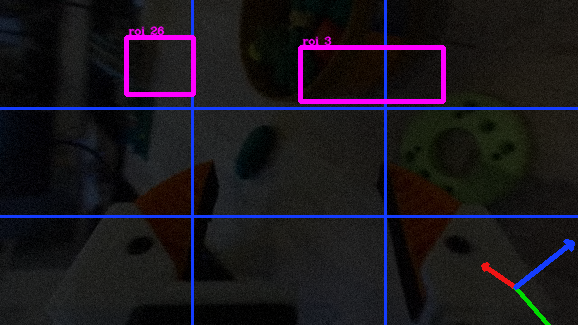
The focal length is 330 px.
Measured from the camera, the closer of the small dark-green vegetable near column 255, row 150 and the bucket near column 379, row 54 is the bucket.
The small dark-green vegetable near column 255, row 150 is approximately forty-one millimetres in width.
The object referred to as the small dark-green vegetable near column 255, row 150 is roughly eighty-one millimetres long.
